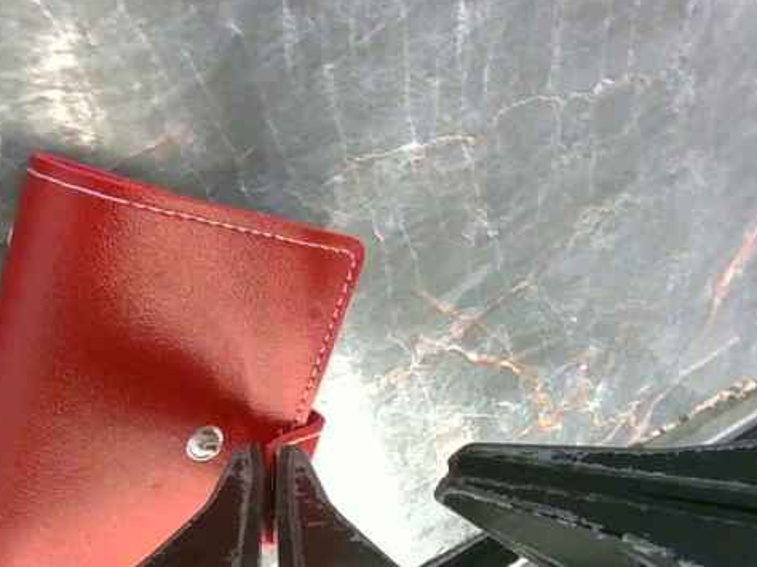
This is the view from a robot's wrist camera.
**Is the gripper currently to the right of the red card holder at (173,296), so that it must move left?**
Yes

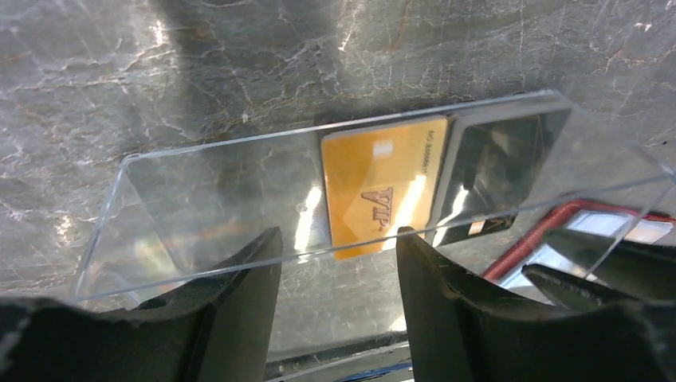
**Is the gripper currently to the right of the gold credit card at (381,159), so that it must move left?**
No

